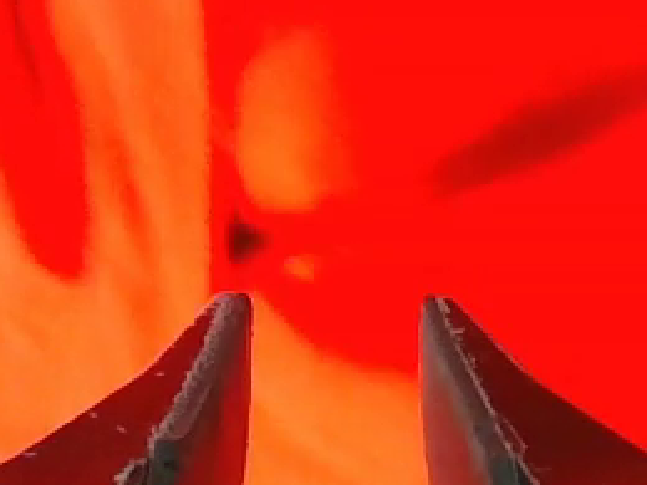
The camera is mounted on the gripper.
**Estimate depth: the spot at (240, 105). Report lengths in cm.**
Looks like 19.7 cm.

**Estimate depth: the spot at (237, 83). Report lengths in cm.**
Looks like 19.5 cm.

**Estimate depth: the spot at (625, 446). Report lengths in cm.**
Looks like 9.1 cm.

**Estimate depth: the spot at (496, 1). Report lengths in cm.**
Looks like 17.2 cm.

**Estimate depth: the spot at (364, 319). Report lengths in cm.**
Looks like 20.4 cm.

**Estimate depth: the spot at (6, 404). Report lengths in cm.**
Looks like 27.7 cm.

